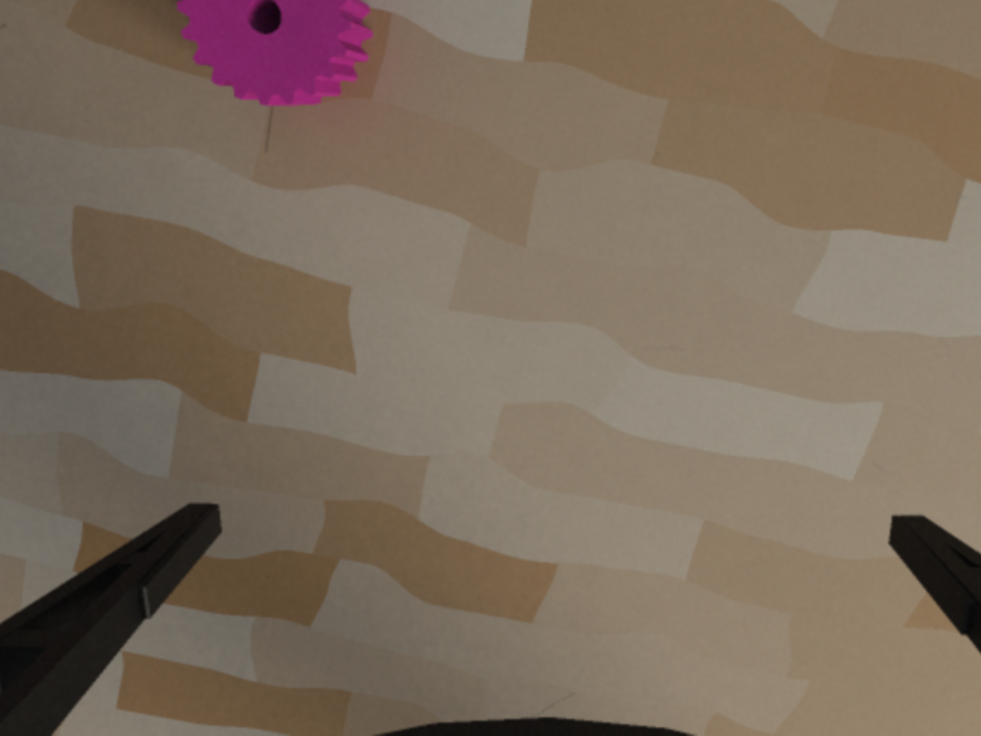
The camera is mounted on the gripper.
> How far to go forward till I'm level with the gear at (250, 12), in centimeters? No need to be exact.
7
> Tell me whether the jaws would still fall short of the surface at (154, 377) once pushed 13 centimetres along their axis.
no
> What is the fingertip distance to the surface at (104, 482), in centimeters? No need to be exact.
16
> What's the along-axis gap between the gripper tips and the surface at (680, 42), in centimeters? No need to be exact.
9
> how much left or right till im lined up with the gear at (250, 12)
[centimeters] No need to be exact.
left: 7
